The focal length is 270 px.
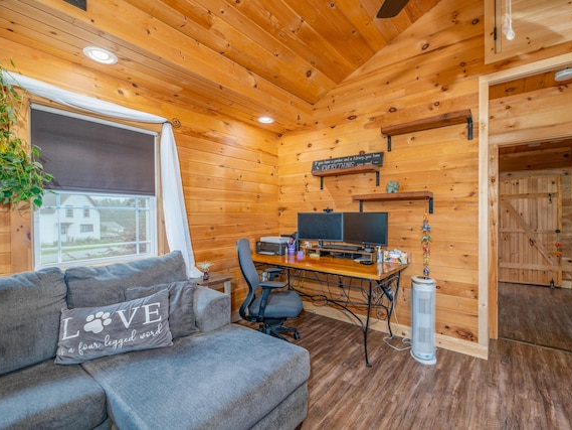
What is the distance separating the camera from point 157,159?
276 cm

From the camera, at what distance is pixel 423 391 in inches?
77.8

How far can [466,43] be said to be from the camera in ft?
8.24

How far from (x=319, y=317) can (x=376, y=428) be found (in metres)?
1.78

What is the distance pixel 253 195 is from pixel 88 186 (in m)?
1.83

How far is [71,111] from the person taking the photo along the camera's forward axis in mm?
2215

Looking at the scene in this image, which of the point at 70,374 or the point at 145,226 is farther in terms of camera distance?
the point at 145,226

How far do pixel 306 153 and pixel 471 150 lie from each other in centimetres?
193

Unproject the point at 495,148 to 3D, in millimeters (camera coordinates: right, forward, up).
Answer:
(2180, 2773, 691)

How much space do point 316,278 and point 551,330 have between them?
2.64 meters

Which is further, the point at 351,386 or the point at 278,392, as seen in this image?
the point at 351,386

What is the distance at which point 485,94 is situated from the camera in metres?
2.43

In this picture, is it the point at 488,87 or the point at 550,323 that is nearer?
the point at 488,87

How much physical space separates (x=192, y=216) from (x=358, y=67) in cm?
259

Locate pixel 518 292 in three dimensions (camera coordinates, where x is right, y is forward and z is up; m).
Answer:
(3.82, 4.37, -1.27)

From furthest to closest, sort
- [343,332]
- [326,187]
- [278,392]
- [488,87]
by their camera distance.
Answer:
[326,187]
[343,332]
[488,87]
[278,392]

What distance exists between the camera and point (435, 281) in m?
2.63

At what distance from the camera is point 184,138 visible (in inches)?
116

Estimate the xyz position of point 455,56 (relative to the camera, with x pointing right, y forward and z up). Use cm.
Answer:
(164, 257, 152)

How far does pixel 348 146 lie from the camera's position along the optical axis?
3.33 m

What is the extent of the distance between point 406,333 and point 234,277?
2.03m

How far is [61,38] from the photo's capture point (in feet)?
6.17

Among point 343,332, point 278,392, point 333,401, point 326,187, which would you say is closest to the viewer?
point 278,392
